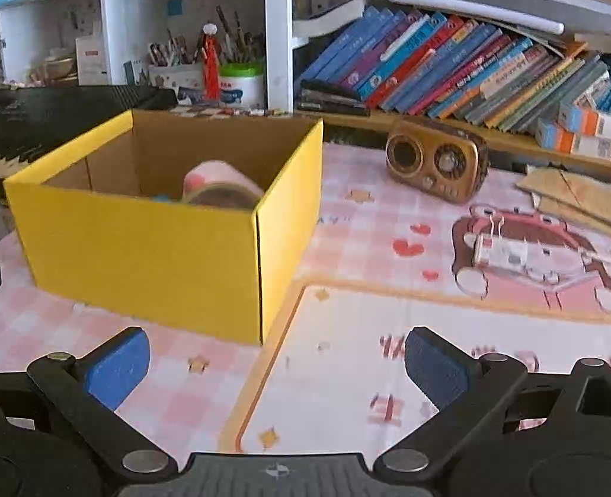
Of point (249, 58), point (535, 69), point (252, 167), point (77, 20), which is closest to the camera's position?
point (252, 167)

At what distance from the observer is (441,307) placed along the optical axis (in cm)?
38.2

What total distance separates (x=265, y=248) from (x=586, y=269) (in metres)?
0.38

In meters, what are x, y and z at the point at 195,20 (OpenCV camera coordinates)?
(-0.263, -0.554, 0.951)

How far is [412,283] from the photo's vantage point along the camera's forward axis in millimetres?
413

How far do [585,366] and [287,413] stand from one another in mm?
233

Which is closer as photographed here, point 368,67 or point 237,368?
point 237,368

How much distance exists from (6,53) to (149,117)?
81.9cm

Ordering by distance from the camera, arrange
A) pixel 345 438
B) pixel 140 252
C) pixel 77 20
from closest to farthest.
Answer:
pixel 345 438 < pixel 140 252 < pixel 77 20

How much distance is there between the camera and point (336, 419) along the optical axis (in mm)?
283

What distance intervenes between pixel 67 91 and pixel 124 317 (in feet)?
2.28

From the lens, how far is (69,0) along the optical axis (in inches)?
39.51

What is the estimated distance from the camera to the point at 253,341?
1.102 ft

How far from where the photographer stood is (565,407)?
6.7 centimetres

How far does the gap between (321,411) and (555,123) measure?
64.9 centimetres

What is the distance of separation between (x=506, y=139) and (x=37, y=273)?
711 mm

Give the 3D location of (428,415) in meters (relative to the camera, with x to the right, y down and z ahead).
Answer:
(0.087, 0.116, 0.285)

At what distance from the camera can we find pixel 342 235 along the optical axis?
481mm

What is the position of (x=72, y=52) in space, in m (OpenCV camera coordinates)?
(-0.623, -0.525, 0.985)

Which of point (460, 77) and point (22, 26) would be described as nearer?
point (460, 77)

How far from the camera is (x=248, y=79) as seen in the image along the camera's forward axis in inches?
31.10

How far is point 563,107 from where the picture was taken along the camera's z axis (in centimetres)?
63.3

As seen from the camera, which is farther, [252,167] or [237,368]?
[252,167]
